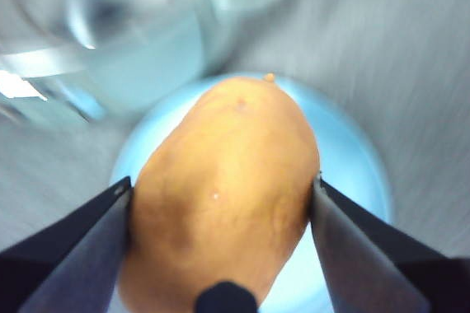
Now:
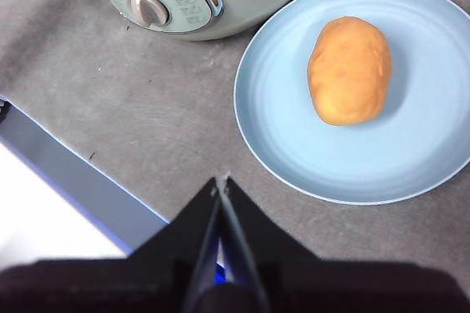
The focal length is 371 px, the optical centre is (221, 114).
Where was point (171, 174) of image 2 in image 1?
hidden
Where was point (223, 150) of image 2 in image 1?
hidden
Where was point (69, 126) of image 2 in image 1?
out of view
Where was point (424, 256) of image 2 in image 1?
out of view
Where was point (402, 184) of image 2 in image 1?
out of view
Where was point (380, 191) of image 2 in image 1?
out of view
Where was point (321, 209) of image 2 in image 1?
out of view
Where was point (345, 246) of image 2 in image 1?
out of view
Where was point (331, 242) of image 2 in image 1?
out of view
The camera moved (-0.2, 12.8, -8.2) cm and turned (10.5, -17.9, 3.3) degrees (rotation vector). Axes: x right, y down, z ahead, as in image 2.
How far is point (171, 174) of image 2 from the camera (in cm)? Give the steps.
In image 1: hidden, so can't triangulate
Estimated depth: about 35.6 cm
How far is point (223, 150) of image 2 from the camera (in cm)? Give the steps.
In image 1: hidden, so can't triangulate
Estimated depth: about 34.6 cm
